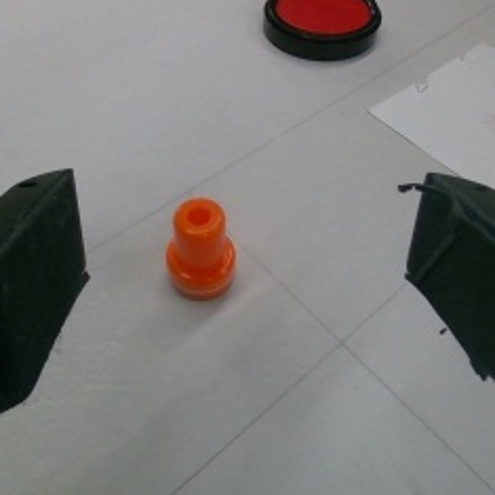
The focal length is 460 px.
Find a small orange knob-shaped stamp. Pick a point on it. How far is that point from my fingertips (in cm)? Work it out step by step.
Where the fingertips would meet: at (237, 222), depth ≈ 10.8 cm
Small orange knob-shaped stamp: at (199, 247), depth ≈ 15.6 cm
Ahead = object depth - fingertip depth = 15.6 - 10.8 = 4.8 cm
Right of the fingertips ≈ -1.1 cm
Down from the fingertips ≈ 0.6 cm
Distance = √(ahead² + right² + down²) = √(4.8² + (-1.1)² + 0.6²) = 5.0 cm
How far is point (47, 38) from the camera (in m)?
0.271
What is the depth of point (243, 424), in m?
0.146
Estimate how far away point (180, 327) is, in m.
0.166
